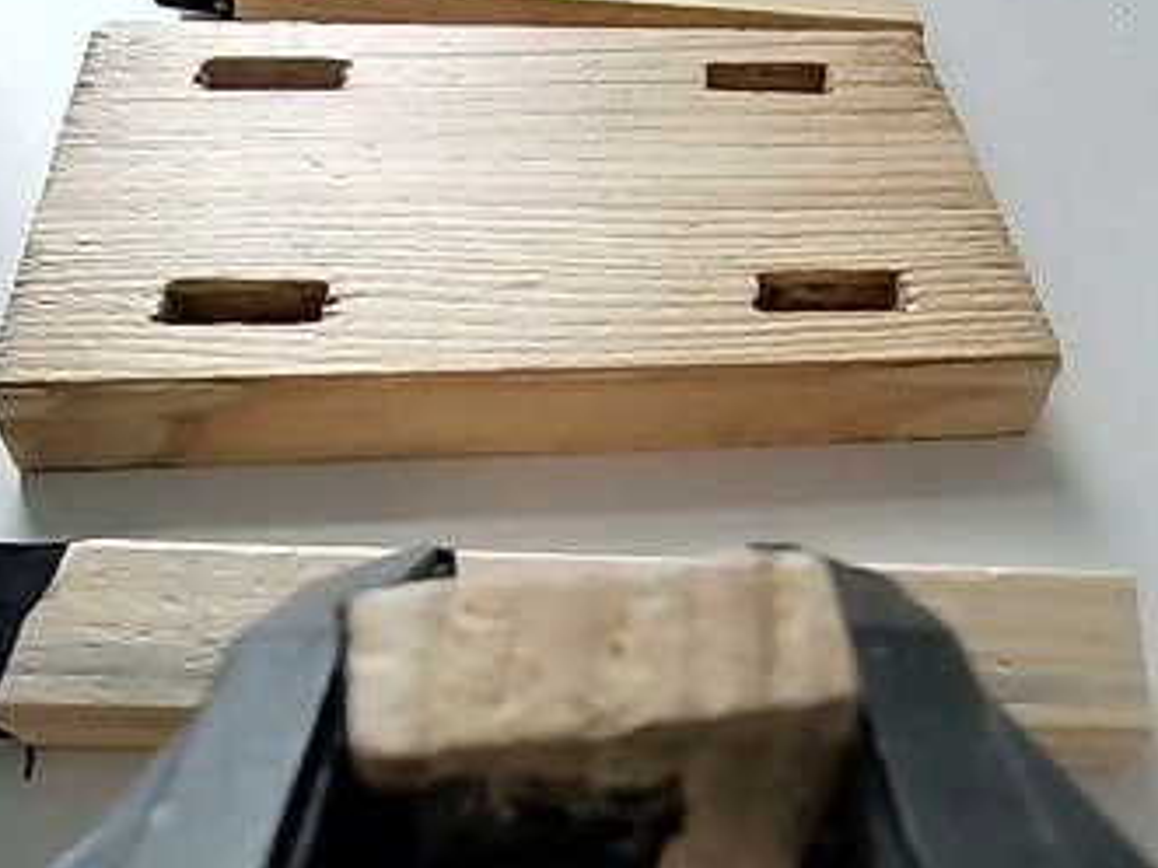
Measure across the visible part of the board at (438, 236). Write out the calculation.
Real size ~ 22.7 cm
Endpoints: (24, 250), (1003, 218)
Size in pixels = sqrt((1003 - 24)**2 + (250 - 218)**2) = 980 px
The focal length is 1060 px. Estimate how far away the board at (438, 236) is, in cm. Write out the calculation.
Distance from the camera = focal length * real size / size in pixels = 1060 * 22.7 / 980 = 24.6 cm
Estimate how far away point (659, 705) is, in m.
0.065
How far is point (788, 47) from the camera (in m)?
0.303
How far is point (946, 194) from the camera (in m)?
0.268
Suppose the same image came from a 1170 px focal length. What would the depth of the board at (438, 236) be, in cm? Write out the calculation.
Distance from the camera = focal length * real size / size in pixels = 1170 * 22.7 / 980 = 27.1 cm
